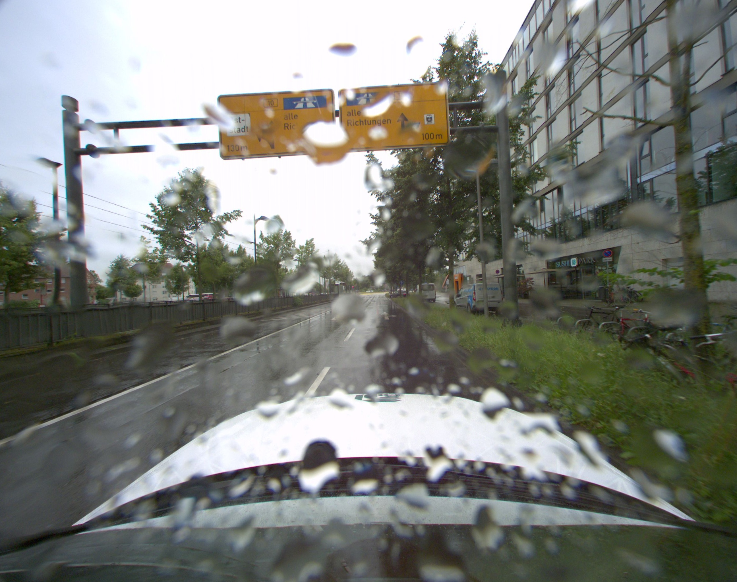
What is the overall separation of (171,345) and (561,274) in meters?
28.6

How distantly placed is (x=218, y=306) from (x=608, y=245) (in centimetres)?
2526

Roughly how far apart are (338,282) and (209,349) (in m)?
51.6

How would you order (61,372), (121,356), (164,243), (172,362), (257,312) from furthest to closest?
(257,312) → (164,243) → (172,362) → (121,356) → (61,372)

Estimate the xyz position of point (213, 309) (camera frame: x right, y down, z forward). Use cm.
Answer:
(-762, 96, 1312)

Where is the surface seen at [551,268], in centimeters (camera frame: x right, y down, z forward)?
(1721, -195, 2676)

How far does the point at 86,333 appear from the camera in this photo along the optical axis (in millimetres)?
7382

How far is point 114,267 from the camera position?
3309 cm

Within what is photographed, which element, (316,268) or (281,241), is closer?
(281,241)

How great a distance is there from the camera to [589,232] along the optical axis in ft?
70.3

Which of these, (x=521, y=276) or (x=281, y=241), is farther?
(x=521, y=276)

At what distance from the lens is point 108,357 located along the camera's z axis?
22.5 feet

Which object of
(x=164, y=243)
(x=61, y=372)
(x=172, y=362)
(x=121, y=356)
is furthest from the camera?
(x=164, y=243)

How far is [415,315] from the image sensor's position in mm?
15550

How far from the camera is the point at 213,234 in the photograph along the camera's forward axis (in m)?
13.1

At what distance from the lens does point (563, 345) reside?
12.9 feet

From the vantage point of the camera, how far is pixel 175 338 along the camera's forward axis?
9621mm

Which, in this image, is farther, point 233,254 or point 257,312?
point 233,254

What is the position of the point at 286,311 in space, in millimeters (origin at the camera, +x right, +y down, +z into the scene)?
(-6844, 1707, 21649)

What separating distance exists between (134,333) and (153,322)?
0.98 m

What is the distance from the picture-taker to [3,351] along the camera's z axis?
5.73 metres

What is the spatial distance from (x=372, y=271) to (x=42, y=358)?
59340mm

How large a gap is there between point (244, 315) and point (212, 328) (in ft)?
13.3
